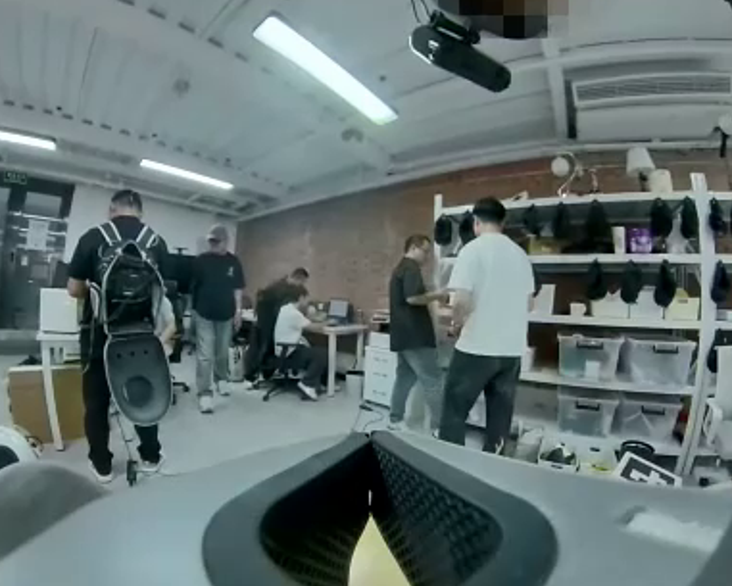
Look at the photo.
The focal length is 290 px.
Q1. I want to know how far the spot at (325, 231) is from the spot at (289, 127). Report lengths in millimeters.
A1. They're about 1578mm apart.

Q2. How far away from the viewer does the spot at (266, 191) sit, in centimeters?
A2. It's about 440.6cm away.

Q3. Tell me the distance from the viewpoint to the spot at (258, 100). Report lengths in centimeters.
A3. Approximately 239.2cm.

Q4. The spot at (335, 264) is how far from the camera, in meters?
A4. Somewhere near 3.997m.

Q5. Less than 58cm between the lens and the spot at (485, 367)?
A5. No.

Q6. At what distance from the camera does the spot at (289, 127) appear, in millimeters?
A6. 2898mm.

